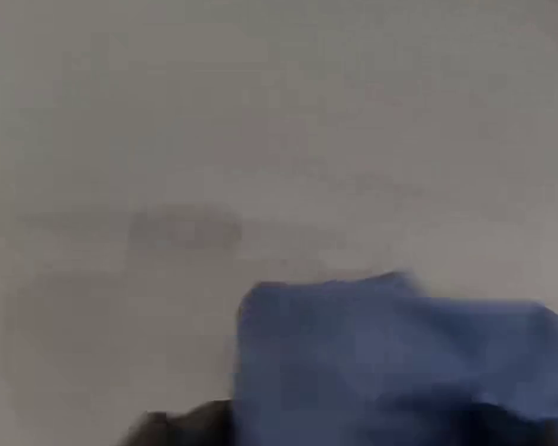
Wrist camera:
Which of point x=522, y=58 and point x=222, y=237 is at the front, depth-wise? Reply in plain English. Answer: Point x=222, y=237 sits closer.
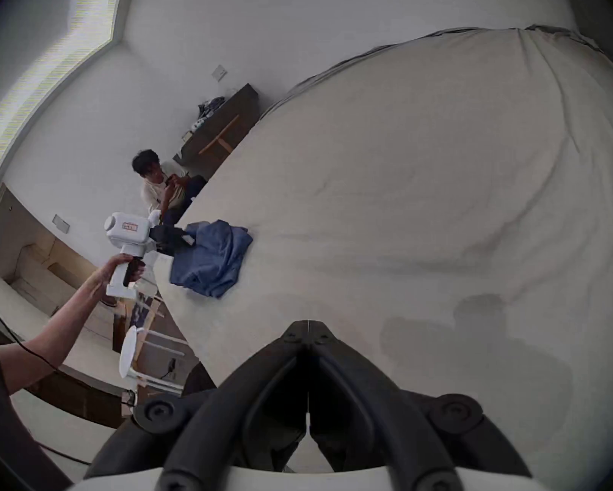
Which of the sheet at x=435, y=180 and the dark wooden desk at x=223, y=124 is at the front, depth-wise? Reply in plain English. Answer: The sheet sits closer.
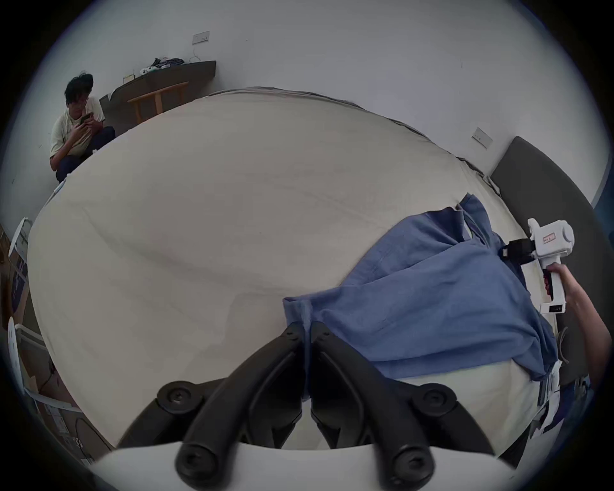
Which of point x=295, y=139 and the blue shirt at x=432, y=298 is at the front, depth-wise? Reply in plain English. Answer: The blue shirt at x=432, y=298 sits closer.
